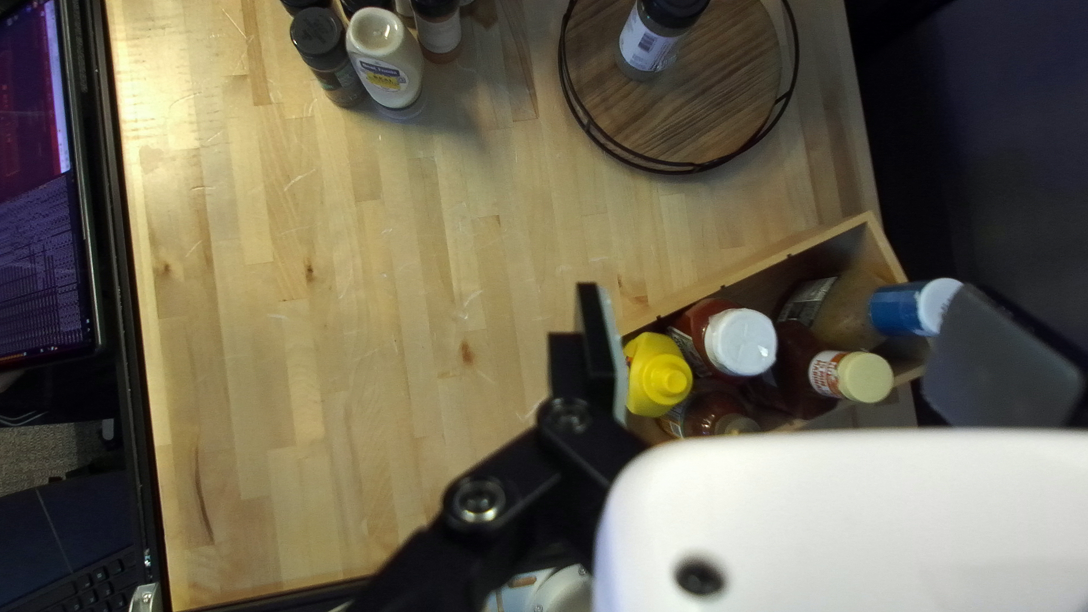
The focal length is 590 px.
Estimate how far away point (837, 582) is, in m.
0.067
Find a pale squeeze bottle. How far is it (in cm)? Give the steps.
Position in the image: (386, 63)
Opposite edges: (357, 72), (417, 40)
Size in the image = sqrt((417 - 357)^2 + (72 - 40)^2) = 68 px
True size ≈ 5.9 cm
Distance from the camera = focal length * true size / size in the image = 590 * 5.9 / 68 = 51.2 cm
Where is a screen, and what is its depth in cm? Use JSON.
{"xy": [39, 182], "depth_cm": 58.0}
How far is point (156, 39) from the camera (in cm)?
58.8
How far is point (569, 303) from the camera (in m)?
0.607
